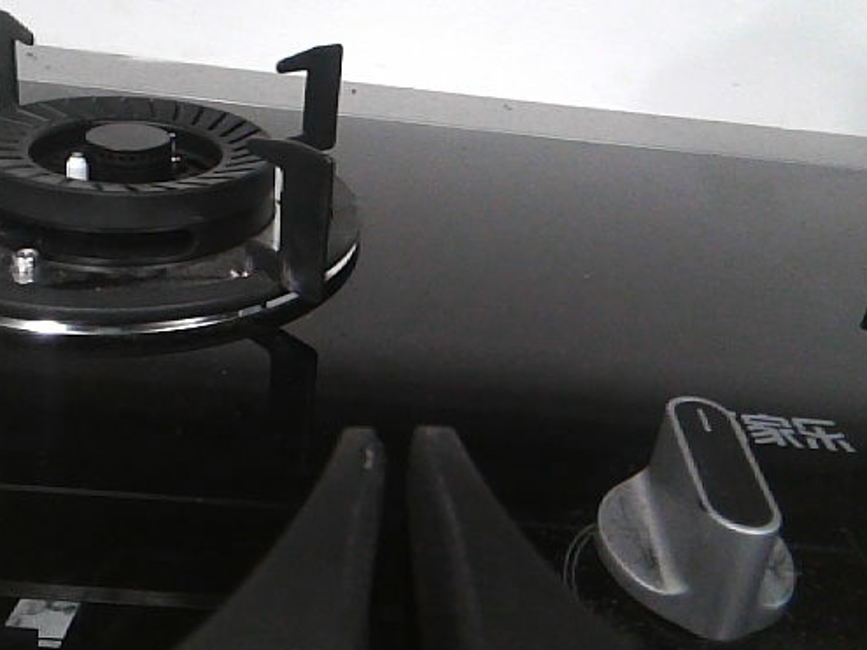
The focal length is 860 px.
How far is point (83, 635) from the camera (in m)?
0.168
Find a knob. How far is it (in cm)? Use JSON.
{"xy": [689, 529], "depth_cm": 18.1}
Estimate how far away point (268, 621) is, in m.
0.071
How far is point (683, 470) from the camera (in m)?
0.186
